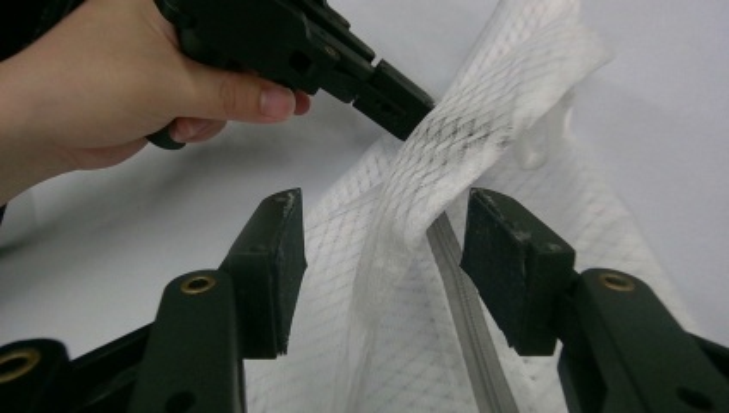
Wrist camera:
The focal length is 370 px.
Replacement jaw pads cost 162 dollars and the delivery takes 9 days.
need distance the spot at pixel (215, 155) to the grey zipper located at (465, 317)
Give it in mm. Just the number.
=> 194
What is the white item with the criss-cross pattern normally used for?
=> It is a bag, normally used for holding and storing things.
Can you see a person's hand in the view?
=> Yes, a person's hand is visible at the upper left.
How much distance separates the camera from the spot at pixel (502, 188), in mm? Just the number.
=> 180
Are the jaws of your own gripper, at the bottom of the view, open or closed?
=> My gripper is open, with a gap between its two jaws.
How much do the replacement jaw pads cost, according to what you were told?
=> The replacement jaw pads cost 162 dollars.
